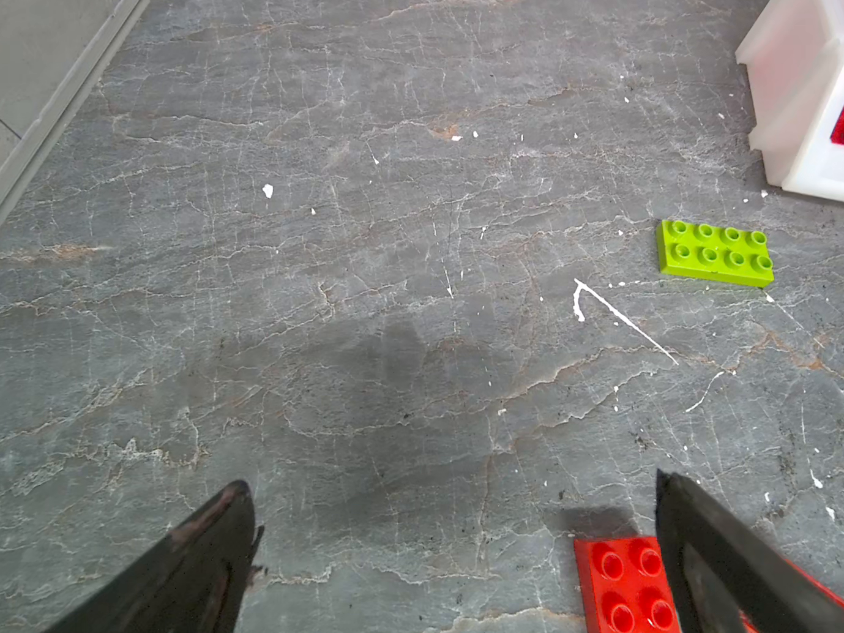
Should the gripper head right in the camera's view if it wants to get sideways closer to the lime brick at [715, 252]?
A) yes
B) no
A
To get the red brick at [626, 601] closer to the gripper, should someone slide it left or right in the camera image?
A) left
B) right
A
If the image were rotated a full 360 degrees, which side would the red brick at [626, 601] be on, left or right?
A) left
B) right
B
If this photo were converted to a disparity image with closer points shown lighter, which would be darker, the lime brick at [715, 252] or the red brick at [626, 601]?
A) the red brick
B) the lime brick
B
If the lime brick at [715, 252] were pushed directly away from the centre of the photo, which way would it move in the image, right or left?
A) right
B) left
A
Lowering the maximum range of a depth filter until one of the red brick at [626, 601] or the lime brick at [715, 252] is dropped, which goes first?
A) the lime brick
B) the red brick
A
